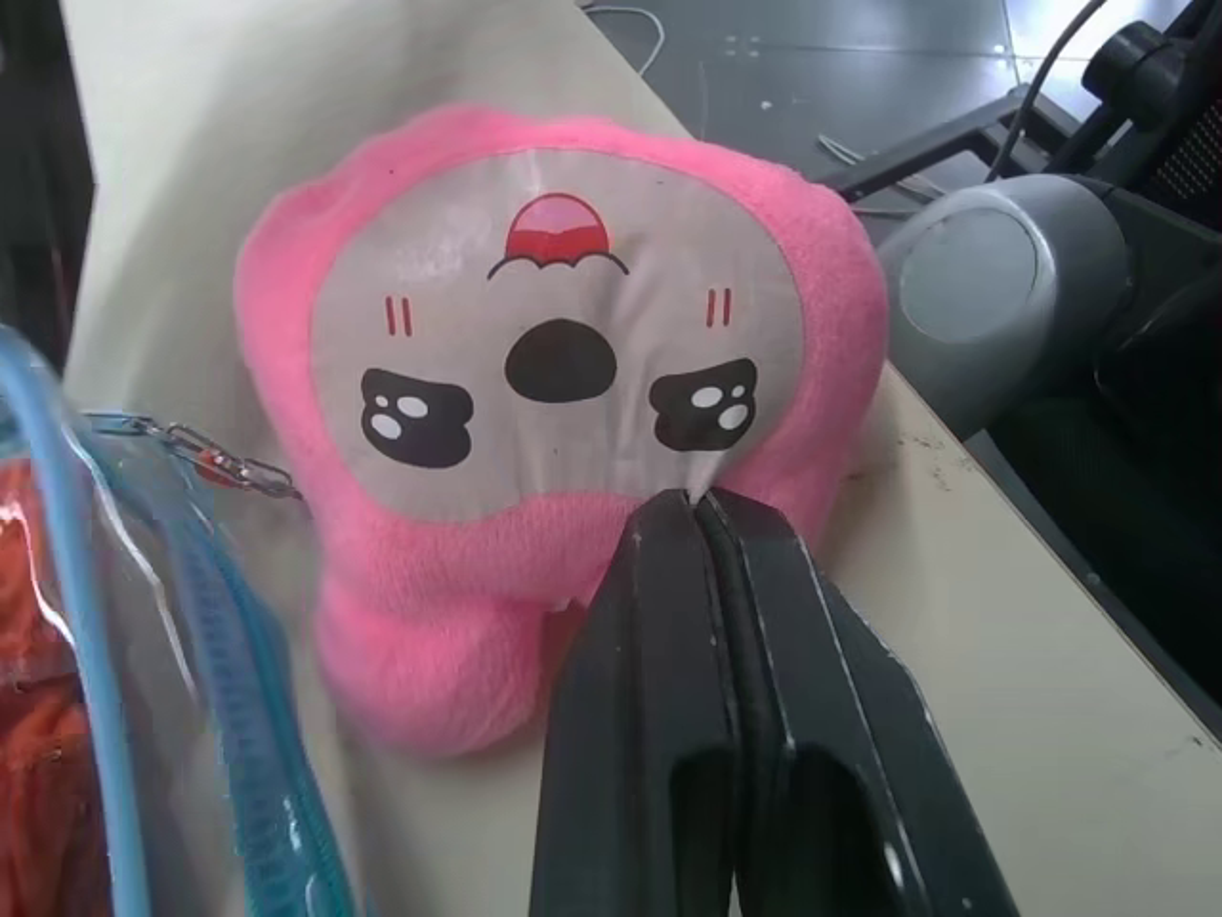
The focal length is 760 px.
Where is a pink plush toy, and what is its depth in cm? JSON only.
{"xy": [552, 383], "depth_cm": 9.8}
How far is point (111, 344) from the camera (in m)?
0.185
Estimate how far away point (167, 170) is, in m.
0.215
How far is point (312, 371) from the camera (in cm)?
10.4
